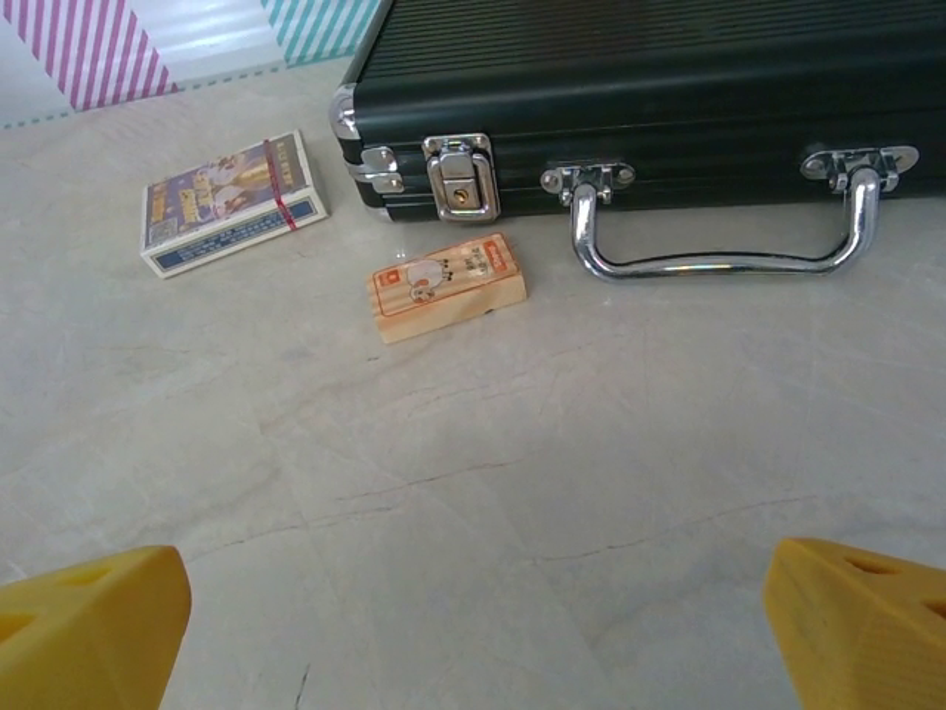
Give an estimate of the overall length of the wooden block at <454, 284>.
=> About 0.059 m, I think.
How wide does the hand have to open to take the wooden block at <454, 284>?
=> Maybe 0.030 m.
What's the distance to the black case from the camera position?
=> Its depth is about 0.200 m.
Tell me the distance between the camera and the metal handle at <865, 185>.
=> Roughly 0.204 m.
